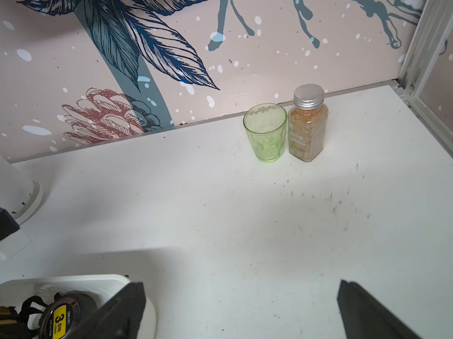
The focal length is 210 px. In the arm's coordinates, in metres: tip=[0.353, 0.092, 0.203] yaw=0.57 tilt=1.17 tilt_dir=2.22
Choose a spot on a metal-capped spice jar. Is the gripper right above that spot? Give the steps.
Metal-capped spice jar: pixel (308, 123)
Going straight down, the gripper lands at: (270, 333)
Gap right in the image ≈ 0.084 m
Gap up in the image ≈ 0.233 m
Image right, in the arm's axes = (cos(yaw), sin(yaw)) = (cos(0.57), sin(0.57)) = (0.842, 0.540)
Image up, in the arm's axes = (-sin(yaw), cos(yaw)) = (-0.540, 0.842)
Move = gap right · image right + gap up · image up = 0.084 · (0.842, 0.540) + 0.233 · (-0.540, 0.842) = (-0.055, 0.242) m
New position = tip + move = (0.353, 0.092) + (-0.055, 0.242) = (0.298, 0.334) m
Length of the move = √((-0.055)² + 0.242²) = 0.248 m
Lined up (within 0.02 m)? 0.248 ≥ 0.02, so no
